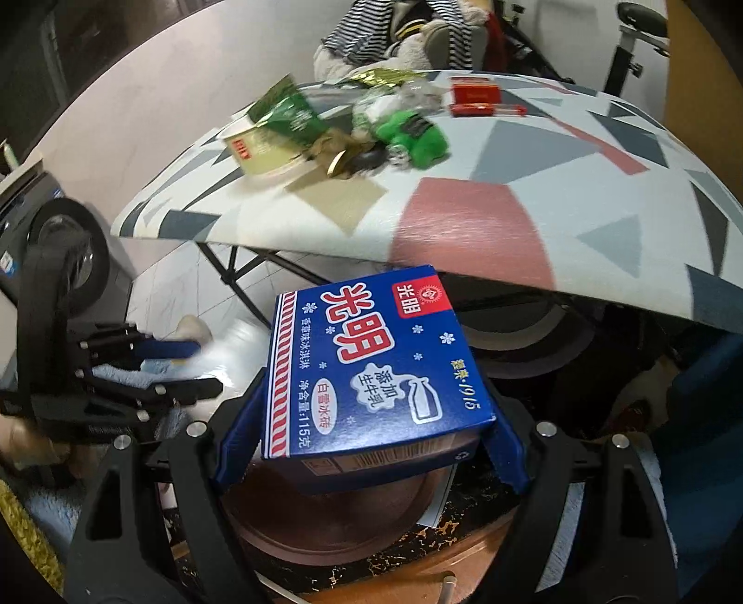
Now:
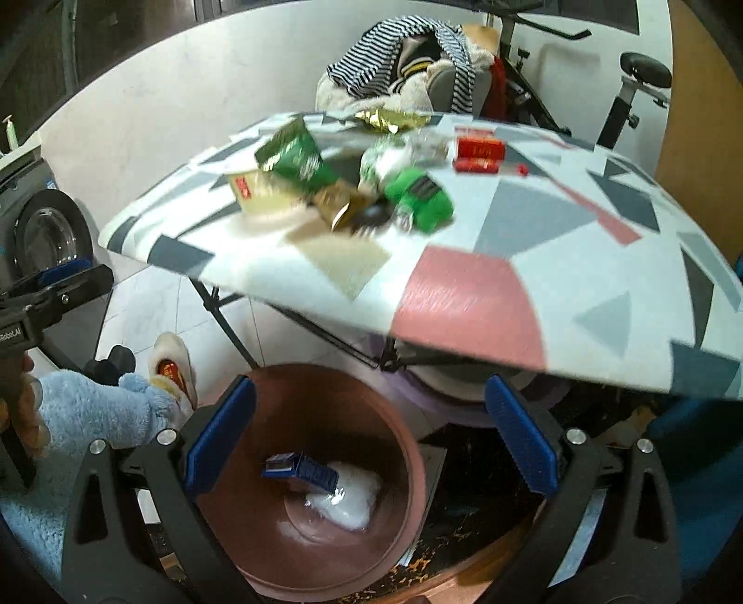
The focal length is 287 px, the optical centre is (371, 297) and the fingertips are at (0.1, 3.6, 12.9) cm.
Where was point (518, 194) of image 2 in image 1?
[516, 131]
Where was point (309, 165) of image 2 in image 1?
[300, 117]
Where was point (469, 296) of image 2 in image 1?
[467, 219]
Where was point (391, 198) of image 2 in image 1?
[384, 139]
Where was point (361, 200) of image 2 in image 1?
[358, 146]
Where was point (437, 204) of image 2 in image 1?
[429, 138]
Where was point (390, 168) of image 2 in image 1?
[381, 113]
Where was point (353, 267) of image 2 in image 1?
[350, 204]
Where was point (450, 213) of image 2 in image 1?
[445, 148]
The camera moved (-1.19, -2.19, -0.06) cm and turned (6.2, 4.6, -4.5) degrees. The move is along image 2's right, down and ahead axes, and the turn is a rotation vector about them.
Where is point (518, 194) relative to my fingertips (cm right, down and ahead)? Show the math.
Match in image 1: (516, 131)
Lens distortion: too large to triangulate
Depth by eye: about 23.0 cm
Right of the camera: about 13.7 cm
Down from the camera: about -9.6 cm
From the fingertips = (right, down, depth) - fingertips = (13.7, -9.6, 23.0) - (0.1, 3.6, 12.9) = (13.6, -13.2, 10.1) cm
Is that point where the fingertips would close? no
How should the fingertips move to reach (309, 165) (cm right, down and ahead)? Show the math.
Match in image 1: (300, 117)
Lens distortion: too large to triangulate
Depth by eye: about 17.8 cm
Right of the camera: about -4.3 cm
Down from the camera: about -9.0 cm
From the fingertips = (right, down, depth) - fingertips = (-4.3, -9.0, 17.8) - (0.1, 3.6, 12.9) = (-4.4, -12.6, 4.9) cm
Is that point where the fingertips would close? no
